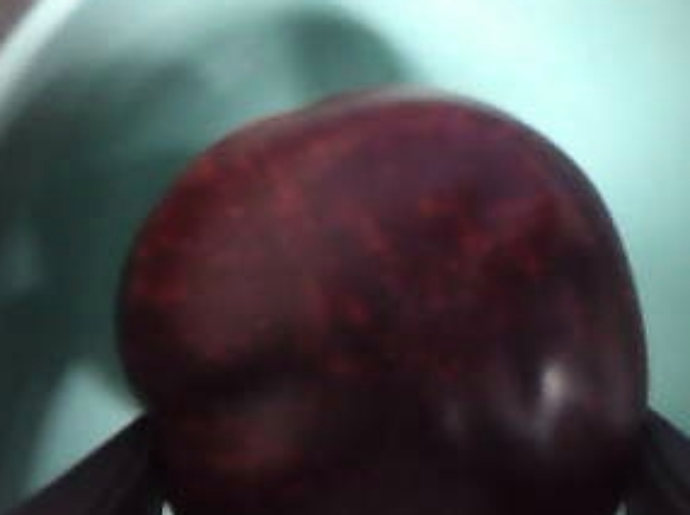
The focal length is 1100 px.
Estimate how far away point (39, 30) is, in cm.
11.4
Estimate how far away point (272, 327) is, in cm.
10.7
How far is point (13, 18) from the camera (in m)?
0.164
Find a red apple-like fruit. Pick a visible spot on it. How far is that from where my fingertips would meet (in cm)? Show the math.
Where the fingertips would meet: pixel (407, 444), depth: about 12.3 cm
Red apple-like fruit: pixel (383, 334), depth: about 10.6 cm
Forward = object depth - fingertip depth = 10.6 - 12.3 = -1.7 cm
Right of the fingertips: about -0.2 cm
Down from the fingertips: about -1.5 cm
Distance = sqrt(forward^2 + right^2 + down^2) = sqrt((-1.7)^2 + (-0.2)^2 + (-1.5)^2) = 2.3 cm
